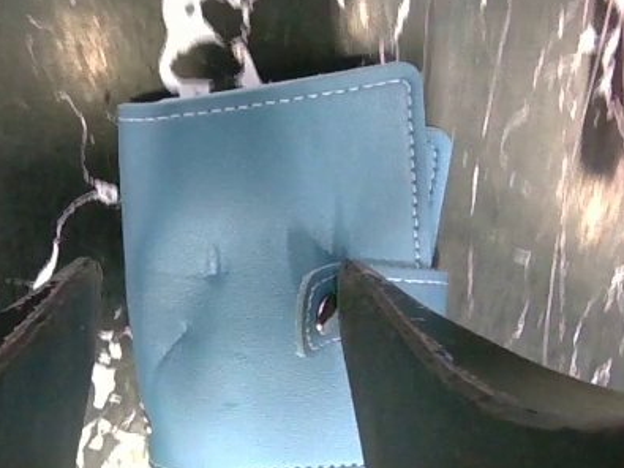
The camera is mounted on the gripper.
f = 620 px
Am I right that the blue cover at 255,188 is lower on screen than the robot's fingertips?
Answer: No.
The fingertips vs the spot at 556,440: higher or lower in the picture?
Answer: The fingertips are higher in the picture.
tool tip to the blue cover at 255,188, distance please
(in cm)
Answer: Distance is 2.4 cm.
